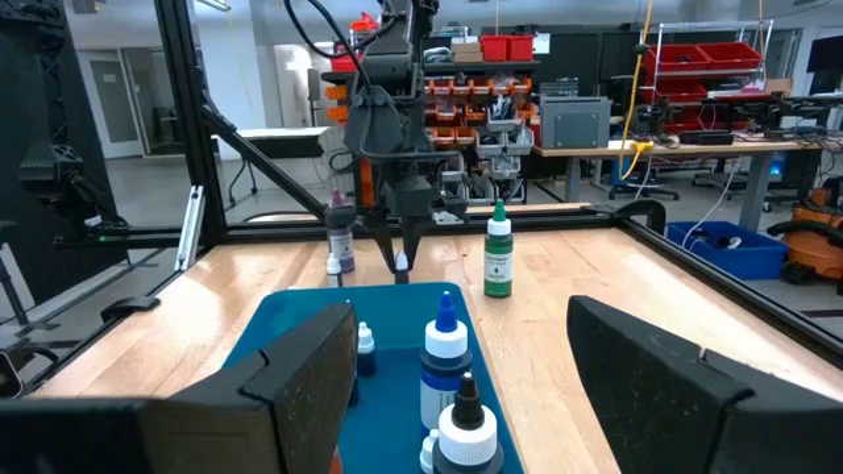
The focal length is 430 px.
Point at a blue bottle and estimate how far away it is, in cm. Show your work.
Pixel: (445, 354)
Edge pixels: (422, 363), (470, 363)
Size in pixels = 470 − 422 = 48 px
Real size ≈ 3.2 cm
Depth = focal length × real size / size in pixels = 430 × 3.2 / 48 = 28.7 cm
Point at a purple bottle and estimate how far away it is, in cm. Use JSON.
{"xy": [340, 238], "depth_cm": 60.4}
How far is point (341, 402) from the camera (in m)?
0.088
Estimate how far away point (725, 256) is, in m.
2.366
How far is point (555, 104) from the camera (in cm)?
215.3
